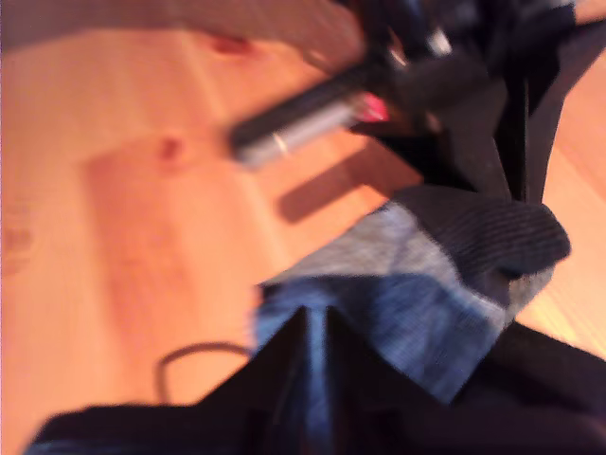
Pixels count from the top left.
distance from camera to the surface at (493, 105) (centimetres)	12.8
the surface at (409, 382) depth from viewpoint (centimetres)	8.7
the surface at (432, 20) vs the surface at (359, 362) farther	surface at (432, 20)
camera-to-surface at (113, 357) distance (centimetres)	20.4
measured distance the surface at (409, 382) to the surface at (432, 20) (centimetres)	9.3
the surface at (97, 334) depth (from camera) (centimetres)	21.1
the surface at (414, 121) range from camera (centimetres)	12.7
